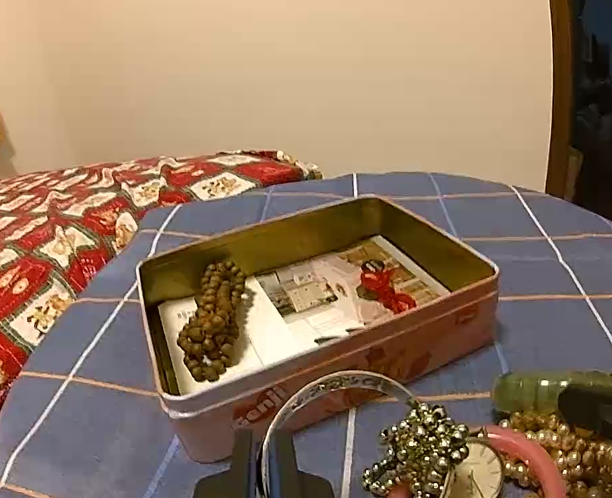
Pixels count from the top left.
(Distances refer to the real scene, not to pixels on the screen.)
The distance of the spot at 174,154 from the spot at 414,61 is about 1.18 m.
As the crow flies, the spot at 143,377 to the spot at 143,95 is 1.87 m.
Checking the spot at 280,225 against the spot at 143,95, the farther from the camera turns out to be the spot at 143,95.
